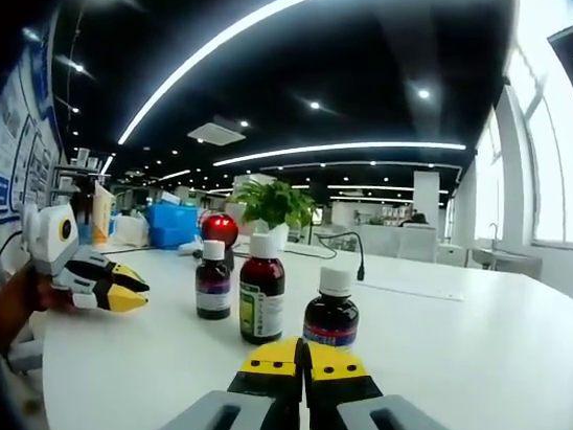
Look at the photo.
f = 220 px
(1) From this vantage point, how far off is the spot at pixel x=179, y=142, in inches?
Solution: 189.5 in
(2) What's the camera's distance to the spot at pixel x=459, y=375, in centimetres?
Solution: 12.0 cm
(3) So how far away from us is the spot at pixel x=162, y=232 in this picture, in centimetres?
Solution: 67.0 cm
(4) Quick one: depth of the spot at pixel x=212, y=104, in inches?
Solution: 132.6 in
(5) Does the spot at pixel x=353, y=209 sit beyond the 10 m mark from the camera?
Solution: no
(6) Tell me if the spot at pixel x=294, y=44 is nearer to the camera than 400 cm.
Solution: yes
